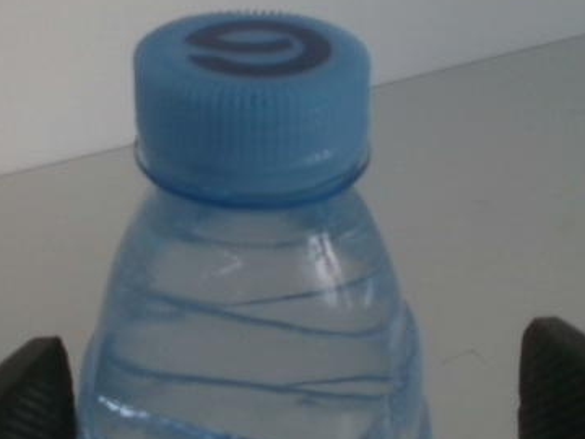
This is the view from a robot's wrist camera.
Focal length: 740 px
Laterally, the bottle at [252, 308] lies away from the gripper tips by 1.3cm to the left.
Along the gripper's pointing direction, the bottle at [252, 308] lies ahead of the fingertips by 16.9cm.
